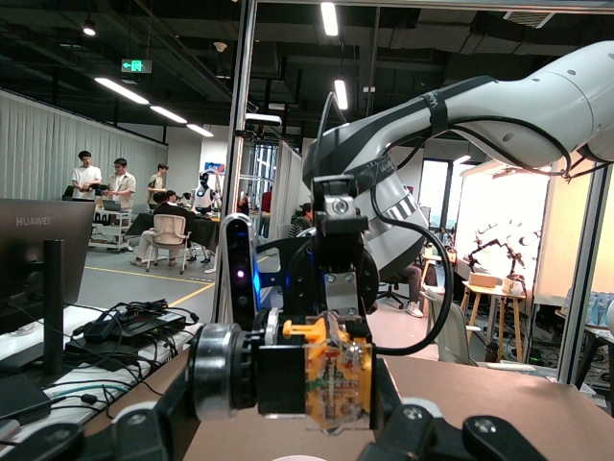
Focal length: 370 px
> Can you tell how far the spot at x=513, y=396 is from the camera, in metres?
Looks like 1.046 metres.
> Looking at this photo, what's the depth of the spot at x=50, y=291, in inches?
Roughly 35.7 inches from the viewpoint.
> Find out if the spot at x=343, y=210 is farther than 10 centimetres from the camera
yes
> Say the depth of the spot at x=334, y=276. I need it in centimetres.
29.4 centimetres from the camera.
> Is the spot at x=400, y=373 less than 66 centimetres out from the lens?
no
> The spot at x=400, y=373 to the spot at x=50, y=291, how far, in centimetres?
It comes to 99.1 centimetres.
